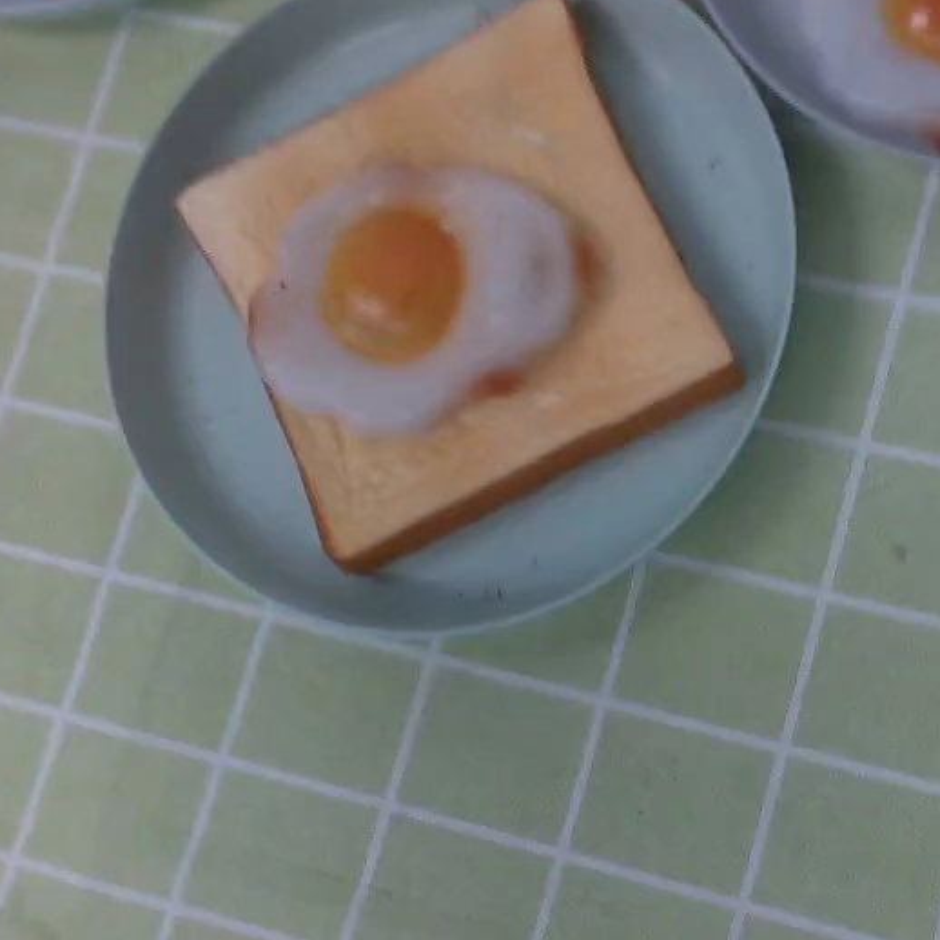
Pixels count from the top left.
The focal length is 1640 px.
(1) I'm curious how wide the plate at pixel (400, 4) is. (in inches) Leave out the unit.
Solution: 7
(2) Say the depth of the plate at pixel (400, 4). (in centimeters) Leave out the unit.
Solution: 45
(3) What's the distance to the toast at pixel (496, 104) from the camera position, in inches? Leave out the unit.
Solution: 17
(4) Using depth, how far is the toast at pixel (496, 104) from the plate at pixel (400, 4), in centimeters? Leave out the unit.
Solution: 5
